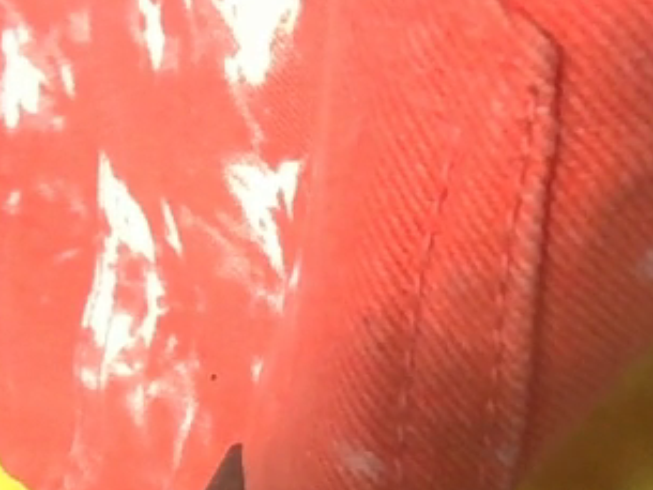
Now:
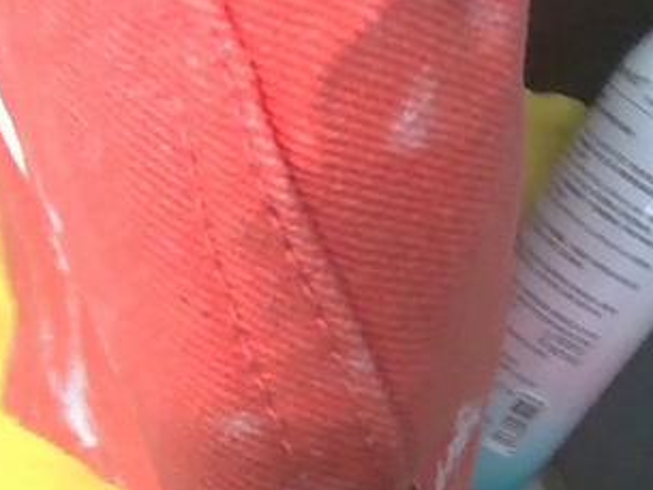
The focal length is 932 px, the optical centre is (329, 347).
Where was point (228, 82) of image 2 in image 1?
moved
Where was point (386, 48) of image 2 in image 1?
moved
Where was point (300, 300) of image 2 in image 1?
moved
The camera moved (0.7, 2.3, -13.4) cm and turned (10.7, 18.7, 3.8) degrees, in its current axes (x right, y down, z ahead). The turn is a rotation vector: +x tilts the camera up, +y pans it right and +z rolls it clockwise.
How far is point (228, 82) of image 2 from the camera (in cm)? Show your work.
Match in image 1: it moved, so can't triangulate
Depth by eye ≈ 8.0 cm
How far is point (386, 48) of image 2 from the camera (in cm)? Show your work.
Match in image 1: it moved, so can't triangulate
Depth by eye ≈ 7.9 cm
